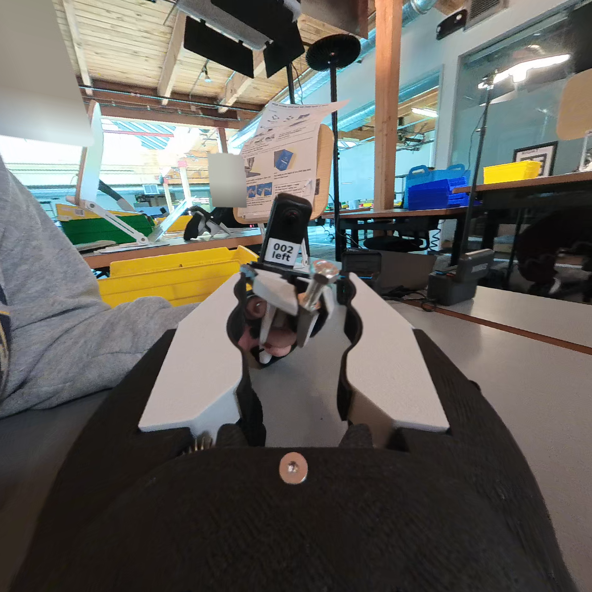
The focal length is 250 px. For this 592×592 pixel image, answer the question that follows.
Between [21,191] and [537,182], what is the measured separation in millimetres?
1706

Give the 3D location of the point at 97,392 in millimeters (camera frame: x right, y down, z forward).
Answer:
(-223, 109, 278)

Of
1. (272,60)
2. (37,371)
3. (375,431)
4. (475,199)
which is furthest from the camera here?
(475,199)

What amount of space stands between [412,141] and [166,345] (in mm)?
5022

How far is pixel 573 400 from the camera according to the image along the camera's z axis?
0.21m

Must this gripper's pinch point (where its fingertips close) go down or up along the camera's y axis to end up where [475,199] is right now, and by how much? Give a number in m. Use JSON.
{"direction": "up", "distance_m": 0.532}

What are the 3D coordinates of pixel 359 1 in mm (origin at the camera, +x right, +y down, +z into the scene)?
(620, -2853, 2408)

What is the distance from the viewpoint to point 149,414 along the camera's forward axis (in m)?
0.06

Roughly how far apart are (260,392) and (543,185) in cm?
163.3

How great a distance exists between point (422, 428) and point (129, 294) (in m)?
0.43

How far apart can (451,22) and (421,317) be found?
4339 millimetres

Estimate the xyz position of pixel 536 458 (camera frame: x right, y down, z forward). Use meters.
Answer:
(0.165, 0.111, 0.170)

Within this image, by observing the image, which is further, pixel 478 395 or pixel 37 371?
pixel 37 371

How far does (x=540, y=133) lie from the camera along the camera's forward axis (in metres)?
2.59

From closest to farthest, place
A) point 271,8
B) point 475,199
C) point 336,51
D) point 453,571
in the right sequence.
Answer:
point 453,571, point 271,8, point 475,199, point 336,51

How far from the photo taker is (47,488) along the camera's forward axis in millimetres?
180

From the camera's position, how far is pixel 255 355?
0.29 m

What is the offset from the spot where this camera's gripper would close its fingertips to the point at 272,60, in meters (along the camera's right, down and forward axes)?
(-0.076, -0.749, 0.652)

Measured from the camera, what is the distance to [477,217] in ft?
4.96

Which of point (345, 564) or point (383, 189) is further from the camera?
point (383, 189)

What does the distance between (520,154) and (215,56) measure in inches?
89.68

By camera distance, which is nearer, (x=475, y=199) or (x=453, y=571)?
(x=453, y=571)

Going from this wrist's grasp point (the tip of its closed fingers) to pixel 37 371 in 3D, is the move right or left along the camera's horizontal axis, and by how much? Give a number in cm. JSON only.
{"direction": "left", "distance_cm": 26.1}

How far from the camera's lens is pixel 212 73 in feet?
15.54

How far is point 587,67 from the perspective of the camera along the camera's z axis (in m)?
0.95

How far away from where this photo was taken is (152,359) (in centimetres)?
8.0

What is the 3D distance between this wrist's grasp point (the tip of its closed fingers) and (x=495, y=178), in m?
1.92
